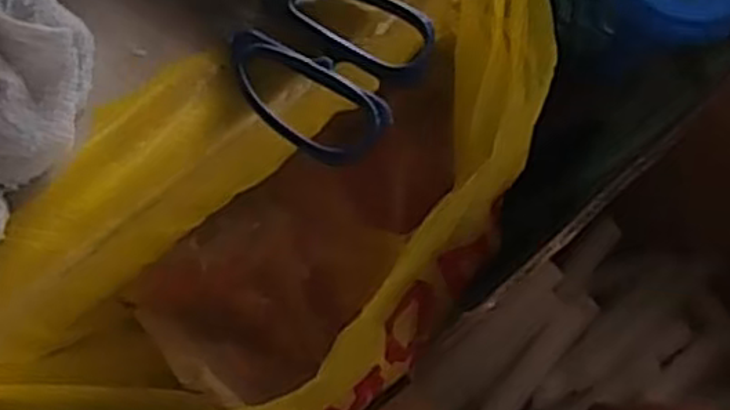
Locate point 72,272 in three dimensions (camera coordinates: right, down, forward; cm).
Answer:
(-11.7, 2.6, 34.8)

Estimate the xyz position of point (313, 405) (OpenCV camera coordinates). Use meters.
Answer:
(-0.025, 0.095, 0.427)

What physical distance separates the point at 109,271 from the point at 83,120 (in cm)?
6.4

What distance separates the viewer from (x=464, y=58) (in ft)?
1.420

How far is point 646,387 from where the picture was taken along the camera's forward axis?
706mm

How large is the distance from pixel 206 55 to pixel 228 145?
0.134 feet

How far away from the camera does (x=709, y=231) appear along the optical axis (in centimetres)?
84.8

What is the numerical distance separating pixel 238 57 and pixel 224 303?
0.196 m

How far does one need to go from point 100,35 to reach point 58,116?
5.1 centimetres

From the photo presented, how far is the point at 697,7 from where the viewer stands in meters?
0.344

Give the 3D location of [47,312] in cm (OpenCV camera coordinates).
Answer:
(-12.7, 4.2, 35.0)

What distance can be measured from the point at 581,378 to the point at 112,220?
1.554 feet

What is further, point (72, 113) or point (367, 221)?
point (367, 221)

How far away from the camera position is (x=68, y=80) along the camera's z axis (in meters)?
0.337

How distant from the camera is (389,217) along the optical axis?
1.581 feet

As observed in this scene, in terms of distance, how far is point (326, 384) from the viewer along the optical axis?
1.387 feet

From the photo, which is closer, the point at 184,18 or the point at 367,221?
the point at 184,18

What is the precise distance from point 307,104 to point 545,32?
13.8 centimetres

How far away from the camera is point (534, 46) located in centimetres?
44.1

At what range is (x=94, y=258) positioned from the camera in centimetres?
35.1
